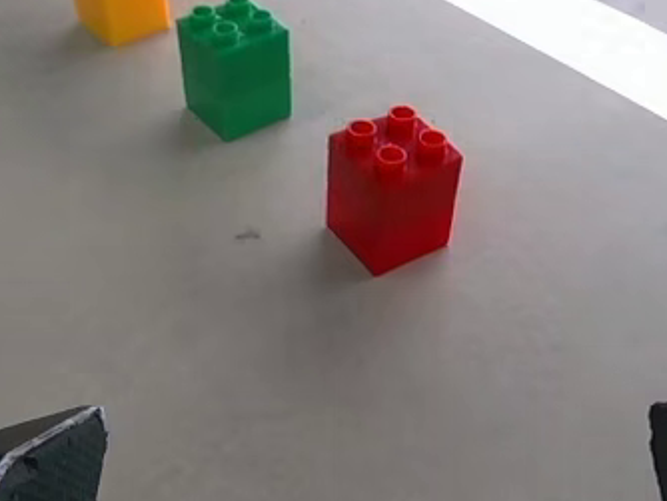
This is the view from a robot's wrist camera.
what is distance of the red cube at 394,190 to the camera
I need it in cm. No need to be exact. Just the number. 22
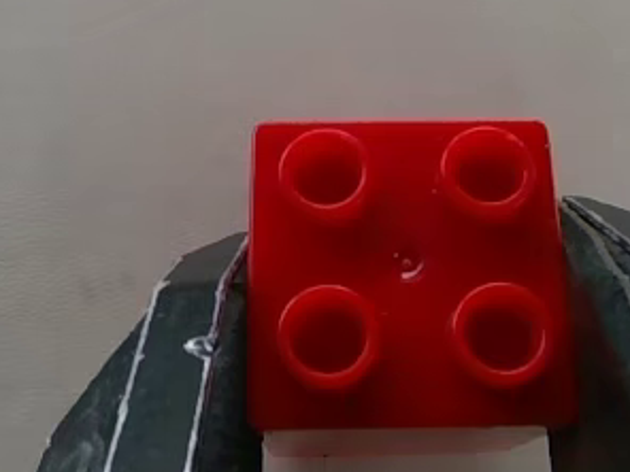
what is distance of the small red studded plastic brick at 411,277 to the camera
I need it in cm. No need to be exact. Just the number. 8
